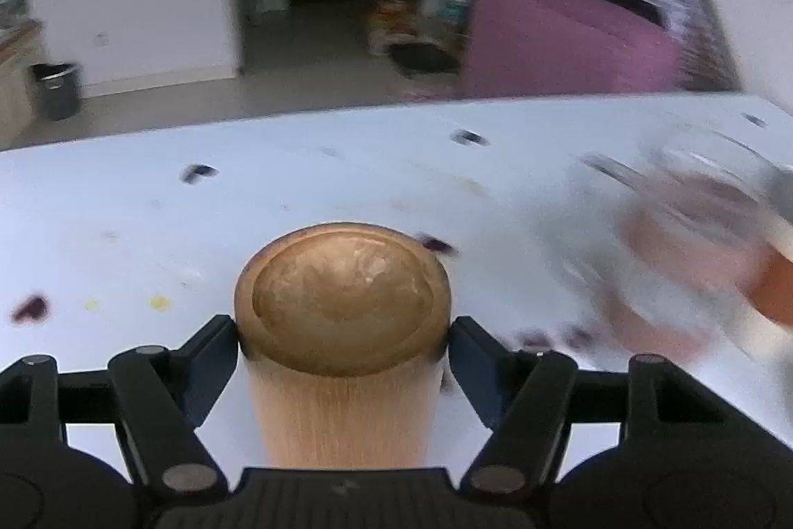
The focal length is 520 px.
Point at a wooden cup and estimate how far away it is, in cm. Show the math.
Pixel: (343, 311)
Edges: (241, 346), (444, 346)
Span in pixels = 444 - 241 = 203 px
Real span ≈ 5.3 cm
Depth = focal length · real span / span in pixels = 520 · 5.3 / 203 = 13.6 cm
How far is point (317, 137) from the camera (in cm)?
50.7
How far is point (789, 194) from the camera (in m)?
0.222
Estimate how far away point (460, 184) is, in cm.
42.8
